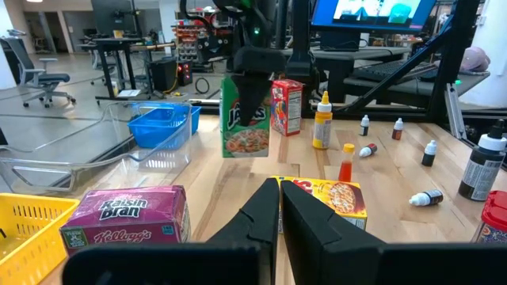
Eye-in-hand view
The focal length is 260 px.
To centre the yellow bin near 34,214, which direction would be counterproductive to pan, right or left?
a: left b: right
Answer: b: right
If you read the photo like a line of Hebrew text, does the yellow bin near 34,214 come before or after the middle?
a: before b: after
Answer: b: after
